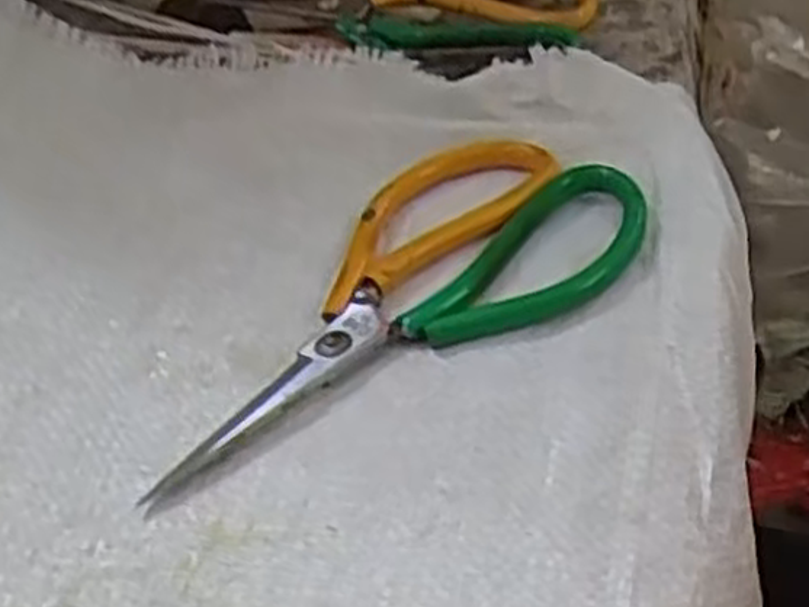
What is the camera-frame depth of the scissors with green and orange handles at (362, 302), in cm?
39.4
